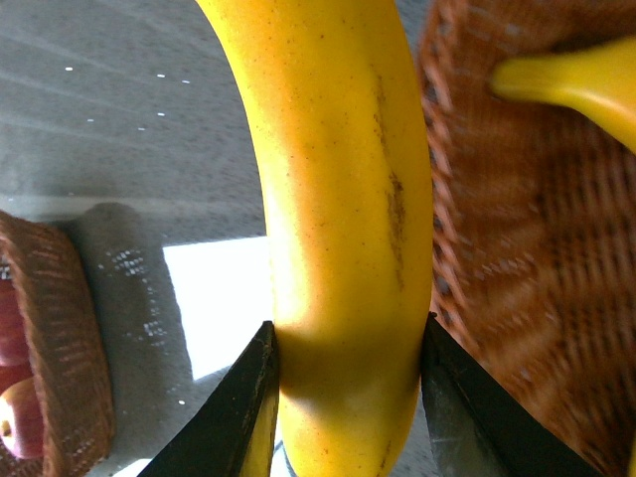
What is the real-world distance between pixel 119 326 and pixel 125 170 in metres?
0.155

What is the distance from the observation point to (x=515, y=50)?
15.9 centimetres

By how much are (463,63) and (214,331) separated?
0.262m

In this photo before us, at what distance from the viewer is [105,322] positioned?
408mm

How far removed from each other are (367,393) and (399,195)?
1.77 inches

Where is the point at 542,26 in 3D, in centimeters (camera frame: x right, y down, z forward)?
(9.1, -8.8, 15.9)

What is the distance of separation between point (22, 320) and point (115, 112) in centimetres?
21.9

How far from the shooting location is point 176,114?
12.88 inches

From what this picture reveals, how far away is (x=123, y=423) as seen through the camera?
1.323 feet

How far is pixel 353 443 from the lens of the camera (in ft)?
0.303

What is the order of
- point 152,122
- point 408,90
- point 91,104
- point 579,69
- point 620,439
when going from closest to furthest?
point 408,90
point 579,69
point 620,439
point 152,122
point 91,104

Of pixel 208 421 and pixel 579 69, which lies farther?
pixel 579 69

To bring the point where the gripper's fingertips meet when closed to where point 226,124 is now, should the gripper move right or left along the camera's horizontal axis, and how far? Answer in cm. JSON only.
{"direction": "left", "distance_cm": 7.7}

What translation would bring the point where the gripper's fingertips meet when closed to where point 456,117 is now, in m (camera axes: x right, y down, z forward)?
(0.046, -0.071, 0.053)

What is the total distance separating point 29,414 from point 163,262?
0.621 ft

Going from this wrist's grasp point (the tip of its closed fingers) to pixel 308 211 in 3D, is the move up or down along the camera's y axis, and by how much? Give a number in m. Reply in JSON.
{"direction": "up", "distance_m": 0.029}

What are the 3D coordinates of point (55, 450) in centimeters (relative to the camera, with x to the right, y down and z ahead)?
(-22.9, 18.1, 34.1)

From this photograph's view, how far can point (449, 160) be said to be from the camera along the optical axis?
0.152m

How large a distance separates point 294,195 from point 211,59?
26.4 centimetres

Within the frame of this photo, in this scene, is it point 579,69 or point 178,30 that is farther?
point 178,30

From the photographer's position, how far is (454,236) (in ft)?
0.499

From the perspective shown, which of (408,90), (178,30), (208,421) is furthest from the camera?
(178,30)

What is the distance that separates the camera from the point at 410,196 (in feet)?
0.283

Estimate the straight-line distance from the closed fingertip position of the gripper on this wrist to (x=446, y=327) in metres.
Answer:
0.068

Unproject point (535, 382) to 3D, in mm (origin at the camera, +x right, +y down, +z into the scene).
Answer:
(92, 59, 166)

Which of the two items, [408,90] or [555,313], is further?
[555,313]

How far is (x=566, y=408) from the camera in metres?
0.171
